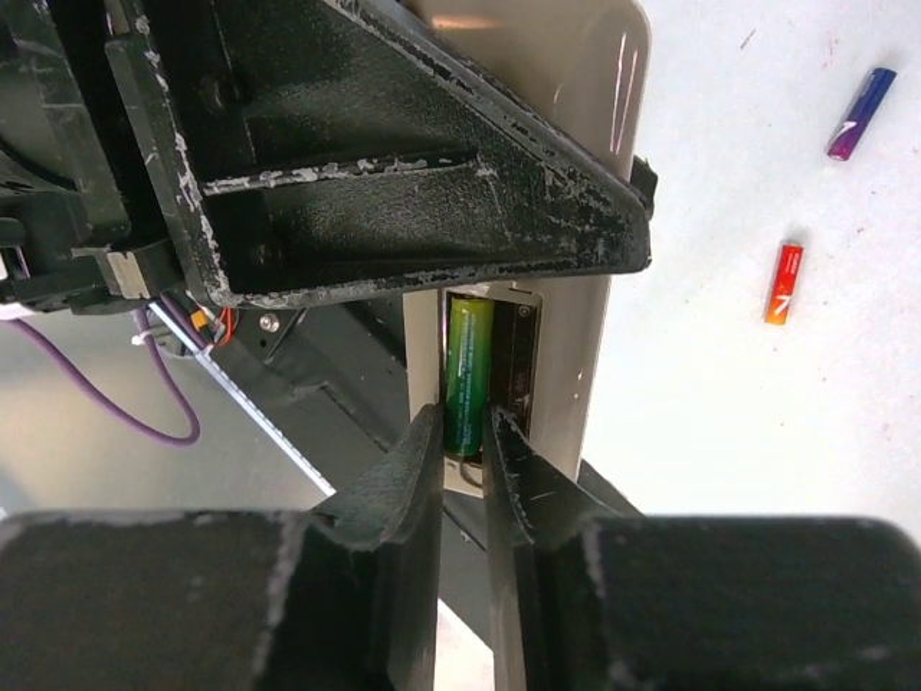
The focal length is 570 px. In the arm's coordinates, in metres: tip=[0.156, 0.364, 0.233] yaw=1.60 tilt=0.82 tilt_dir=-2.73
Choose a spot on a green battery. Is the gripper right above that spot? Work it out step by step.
Green battery: at (468, 313)
Where the gripper would land: (462, 412)
Offset right in the picture ≈ 0.007 m
Offset up in the picture ≈ 0.028 m
Picture right, in the arm's axes = (cos(yaw), sin(yaw)) = (cos(1.60), sin(1.60)) = (-0.029, 1.000)
Picture up, in the arm's axes = (-sin(yaw), cos(yaw)) = (-1.000, -0.029)
Move = offset right × picture right + offset up × picture up = 0.007 × (-0.029, 1.000) + 0.028 × (-1.000, -0.029) = (-0.028, 0.006) m
New position = tip + move = (0.156, 0.364) + (-0.028, 0.006) = (0.128, 0.370) m
Length of the move = √((-0.028)² + 0.006²) = 0.029 m
Lined up (within 0.02 m)? 0.029 ≥ 0.02, so no
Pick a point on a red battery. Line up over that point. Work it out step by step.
Red battery: at (792, 255)
Where the gripper would land: (462, 412)
Offset right in the picture ≈ 0.104 m
Offset up in the picture ≈ 0.043 m
Picture right, in the arm's axes = (cos(yaw), sin(yaw)) = (cos(1.60), sin(1.60)) = (-0.029, 1.000)
Picture up, in the arm's axes = (-sin(yaw), cos(yaw)) = (-1.000, -0.029)
Move = offset right × picture right + offset up × picture up = 0.104 × (-0.029, 1.000) + 0.043 × (-1.000, -0.029) = (-0.046, 0.103) m
New position = tip + move = (0.156, 0.364) + (-0.046, 0.103) = (0.110, 0.467) m
Length of the move = √((-0.046)² + 0.103²) = 0.113 m
Already lined up (within 0.02 m)? 0.113 ≥ 0.02, so no
